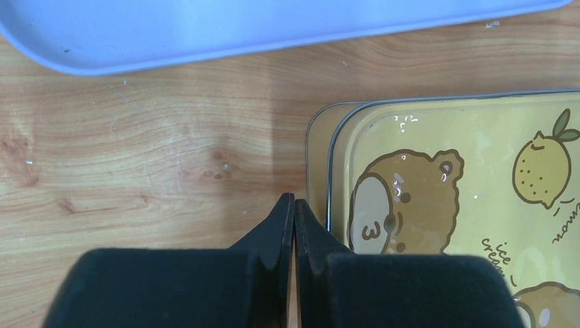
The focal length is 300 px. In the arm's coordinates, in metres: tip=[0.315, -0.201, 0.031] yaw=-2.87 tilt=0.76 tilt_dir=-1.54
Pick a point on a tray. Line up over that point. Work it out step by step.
Tray: pixel (91, 37)
Where the gripper would land: (286, 194)
Offset right in the picture: about -0.092 m
Offset up in the picture: about 0.076 m
Picture right, in the arm's axes = (cos(yaw), sin(yaw)) = (cos(-2.87), sin(-2.87)) = (-0.963, -0.268)
Picture up, in the arm's axes = (-sin(yaw), cos(yaw)) = (0.268, -0.963)
Move = offset right * picture right + offset up * picture up = -0.092 * (-0.963, -0.268) + 0.076 * (0.268, -0.963) = (0.109, -0.049) m
Target = tip + move = (0.315, -0.201) + (0.109, -0.049) = (0.424, -0.250) m
Distance to move = sqrt(0.109^2 + (-0.049)^2) = 0.120 m
Lined up before the move (within 0.02 m)? 0.120 >= 0.02, so no
